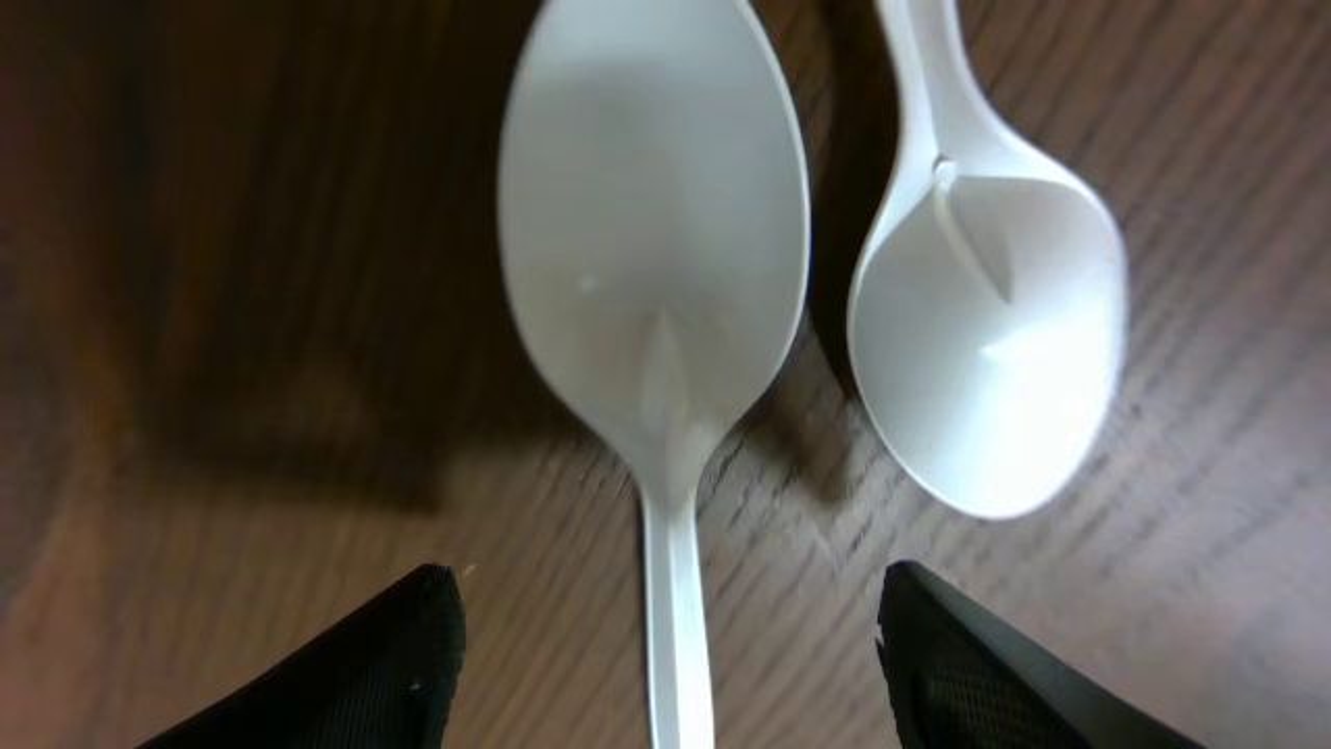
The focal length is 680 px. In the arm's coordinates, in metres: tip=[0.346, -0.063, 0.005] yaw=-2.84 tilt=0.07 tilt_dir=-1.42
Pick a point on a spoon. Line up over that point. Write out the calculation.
Spoon: pixel (986, 321)
Where the gripper would land: (657, 542)
Gap right in the image ~ 0.047 m
Gap up in the image ~ 0.039 m
Image right, in the arm's axes = (cos(yaw), sin(yaw)) = (cos(-2.84), sin(-2.84)) = (-0.955, -0.297)
Image up, in the arm's axes = (-sin(yaw), cos(yaw)) = (0.297, -0.955)
Move = gap right * image right + gap up * image up = 0.047 * (-0.955, -0.297) + 0.039 * (0.297, -0.955) = (-0.033, -0.051) m
New position = tip + move = (0.346, -0.063) + (-0.033, -0.051) = (0.313, -0.114) m
Length of the move = sqrt((-0.033)**2 + (-0.051)**2) = 0.061 m
Lined up before moving (within 0.02 m)? 0.061 >= 0.02, so no
